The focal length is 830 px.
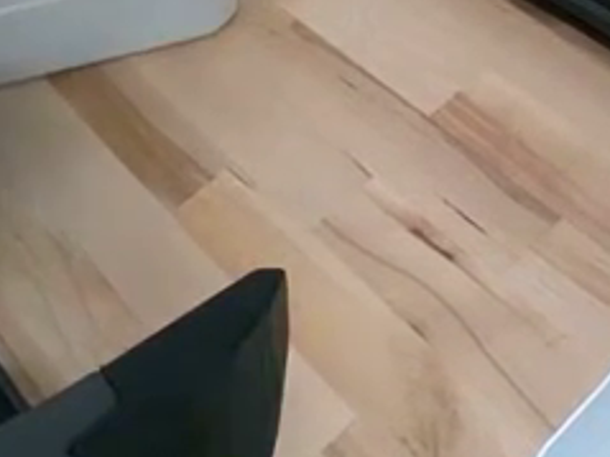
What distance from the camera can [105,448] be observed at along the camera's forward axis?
2.58 inches

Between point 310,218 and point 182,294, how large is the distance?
71 mm

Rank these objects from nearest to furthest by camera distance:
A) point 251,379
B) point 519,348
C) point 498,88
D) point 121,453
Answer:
point 121,453
point 251,379
point 519,348
point 498,88

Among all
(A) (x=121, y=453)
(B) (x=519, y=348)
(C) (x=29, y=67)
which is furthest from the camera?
(C) (x=29, y=67)

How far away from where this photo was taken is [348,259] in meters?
0.400

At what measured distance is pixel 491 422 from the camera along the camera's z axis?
345mm

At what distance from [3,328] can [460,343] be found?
8.80 inches

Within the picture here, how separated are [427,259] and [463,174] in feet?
0.162

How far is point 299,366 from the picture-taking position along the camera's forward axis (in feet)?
1.245

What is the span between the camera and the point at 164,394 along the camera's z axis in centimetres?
7.4

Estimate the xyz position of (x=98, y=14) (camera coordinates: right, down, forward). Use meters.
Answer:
(-0.111, -0.117, 0.460)

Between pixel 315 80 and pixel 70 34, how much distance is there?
0.454 feet

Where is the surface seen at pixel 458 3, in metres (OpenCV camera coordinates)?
(0.089, -0.130, 0.467)

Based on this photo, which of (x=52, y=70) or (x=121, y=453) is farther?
(x=52, y=70)

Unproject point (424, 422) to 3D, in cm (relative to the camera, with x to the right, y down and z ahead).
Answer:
(5.1, 8.1, 35.2)

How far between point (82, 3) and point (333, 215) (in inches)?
6.98

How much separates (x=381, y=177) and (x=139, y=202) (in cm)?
12.9

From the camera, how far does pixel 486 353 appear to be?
0.360 m

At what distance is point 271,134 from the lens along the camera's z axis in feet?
1.480

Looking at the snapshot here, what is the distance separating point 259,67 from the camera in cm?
47.9

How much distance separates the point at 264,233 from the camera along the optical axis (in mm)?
420

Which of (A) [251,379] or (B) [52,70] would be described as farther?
(B) [52,70]

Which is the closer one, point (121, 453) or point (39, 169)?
point (121, 453)
